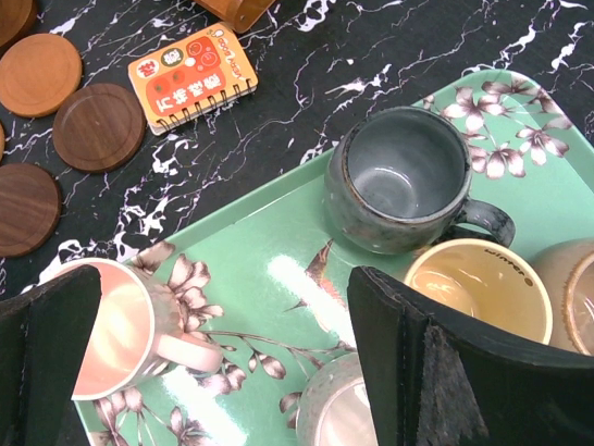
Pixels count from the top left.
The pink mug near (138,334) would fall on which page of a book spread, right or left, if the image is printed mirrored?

right

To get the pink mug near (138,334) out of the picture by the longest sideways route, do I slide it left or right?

right

